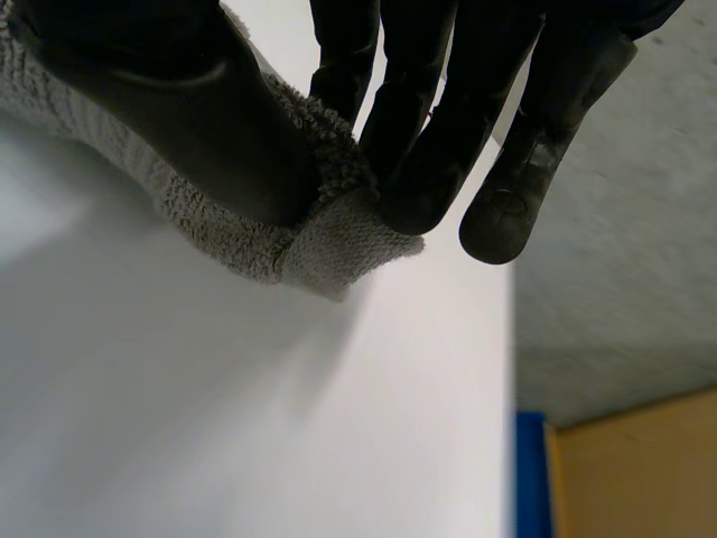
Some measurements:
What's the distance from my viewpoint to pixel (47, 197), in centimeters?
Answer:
Approximately 15.2 cm.
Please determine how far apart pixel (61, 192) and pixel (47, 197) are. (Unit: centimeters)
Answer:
Just about 0.5 cm.
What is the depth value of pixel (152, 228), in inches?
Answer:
Pixel (152, 228) sits about 7.0 in away.
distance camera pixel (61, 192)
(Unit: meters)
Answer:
0.155 m from the camera.
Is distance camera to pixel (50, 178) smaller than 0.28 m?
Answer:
Yes.
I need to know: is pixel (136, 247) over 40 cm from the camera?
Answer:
No.
